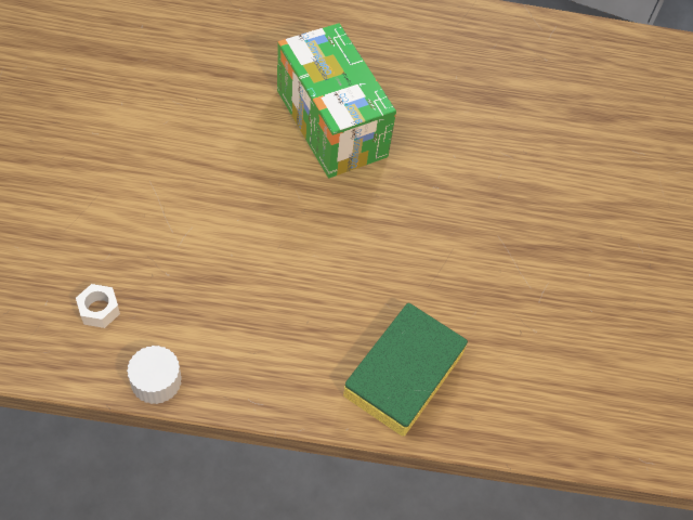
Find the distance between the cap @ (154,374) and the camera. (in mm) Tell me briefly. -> The scene depth at the cap @ (154,374) is 809 millimetres.
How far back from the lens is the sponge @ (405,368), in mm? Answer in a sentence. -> The z-distance from the camera to the sponge @ (405,368) is 825 millimetres.
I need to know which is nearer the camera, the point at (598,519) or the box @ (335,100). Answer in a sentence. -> Looking at the point at (598,519) and the box @ (335,100), what sits nearer the lens is the box @ (335,100).
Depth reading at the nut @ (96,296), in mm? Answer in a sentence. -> The distance between the camera and the nut @ (96,296) comes out to 862 millimetres.
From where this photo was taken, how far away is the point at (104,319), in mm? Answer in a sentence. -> From where the picture was taken, the point at (104,319) is about 845 millimetres away.
